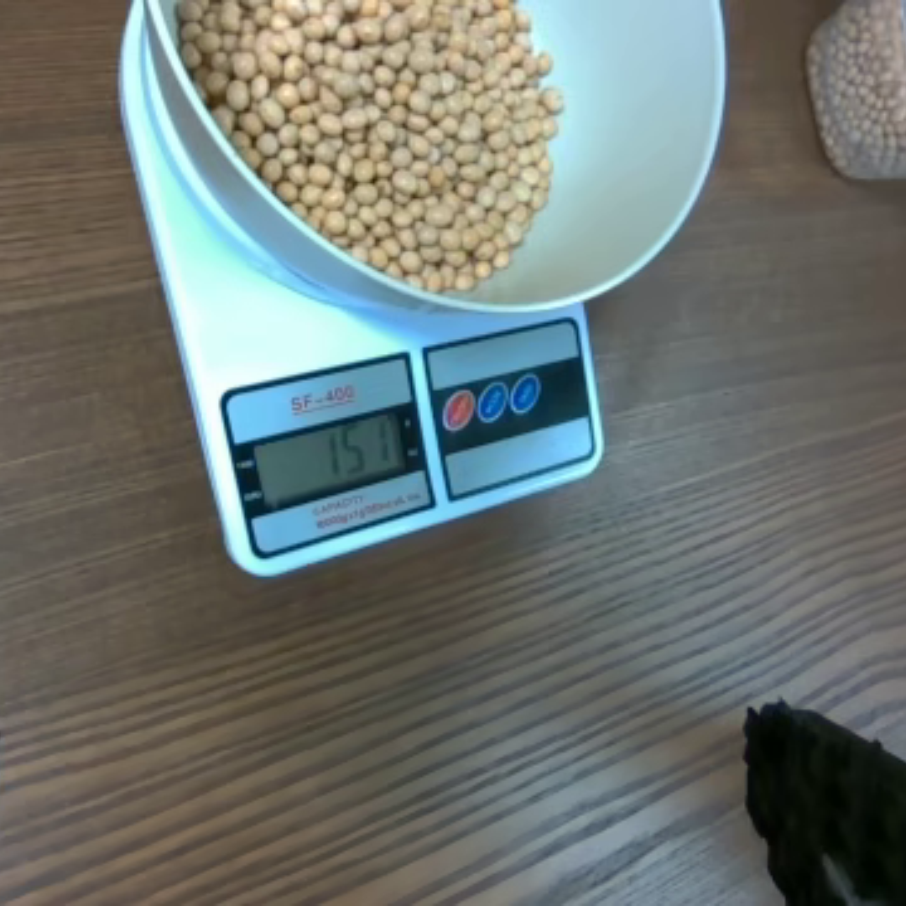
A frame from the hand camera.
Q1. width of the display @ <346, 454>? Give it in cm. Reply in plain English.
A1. Side to side, the width of the display @ <346, 454> is about 2.0 cm.

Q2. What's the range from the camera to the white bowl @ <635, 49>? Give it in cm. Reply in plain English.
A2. The z-distance from the camera to the white bowl @ <635, 49> is 25.8 cm.

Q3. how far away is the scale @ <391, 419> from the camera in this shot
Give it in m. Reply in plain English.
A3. In this image, the depth of the scale @ <391, 419> is roughly 0.279 m.

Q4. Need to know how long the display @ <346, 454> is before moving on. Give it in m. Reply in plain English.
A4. At full length, the display @ <346, 454> measures close to 0.049 m.

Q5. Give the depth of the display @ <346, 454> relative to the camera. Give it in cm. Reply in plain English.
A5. The display @ <346, 454> has a depth from the camera of 27.3 cm.

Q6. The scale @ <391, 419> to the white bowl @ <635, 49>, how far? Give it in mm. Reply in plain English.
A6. Measured in 3D, the distance from the scale @ <391, 419> to the white bowl @ <635, 49> is 142 mm.

